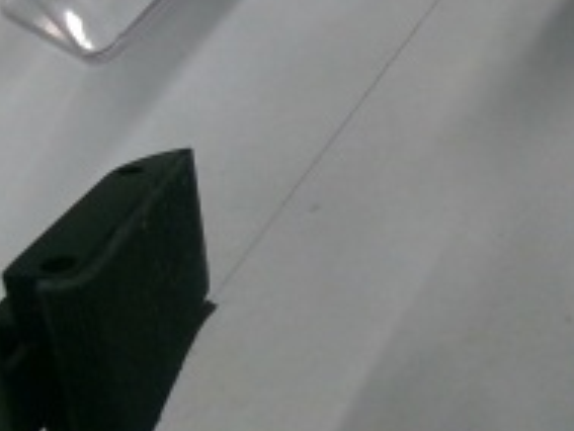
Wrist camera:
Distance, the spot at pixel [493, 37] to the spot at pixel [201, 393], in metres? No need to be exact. Best guess: 0.12 metres.
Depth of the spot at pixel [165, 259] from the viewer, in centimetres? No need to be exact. Somewhere near 10 centimetres.
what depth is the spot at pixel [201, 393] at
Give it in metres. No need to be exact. Its depth is about 0.16 metres.
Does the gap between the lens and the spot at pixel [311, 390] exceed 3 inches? Yep
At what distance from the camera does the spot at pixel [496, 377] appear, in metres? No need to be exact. Roughly 0.13 metres.
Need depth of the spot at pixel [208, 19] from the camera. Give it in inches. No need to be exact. Close to 8 inches.
